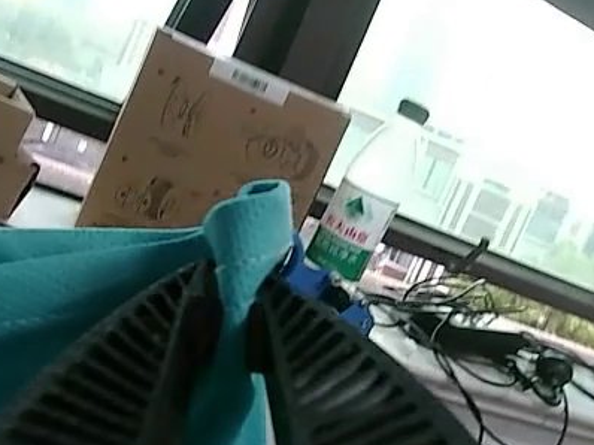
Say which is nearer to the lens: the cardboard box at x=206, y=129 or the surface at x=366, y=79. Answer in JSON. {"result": "cardboard box at x=206, y=129"}
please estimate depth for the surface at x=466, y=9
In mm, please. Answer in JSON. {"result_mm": 865}
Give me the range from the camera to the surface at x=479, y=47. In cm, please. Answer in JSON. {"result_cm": 89.5}
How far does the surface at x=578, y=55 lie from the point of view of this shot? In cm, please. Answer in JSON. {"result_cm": 94.5}
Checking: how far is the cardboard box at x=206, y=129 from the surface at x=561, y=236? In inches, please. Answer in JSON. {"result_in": 26.5}
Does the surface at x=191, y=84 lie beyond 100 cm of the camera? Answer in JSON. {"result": false}
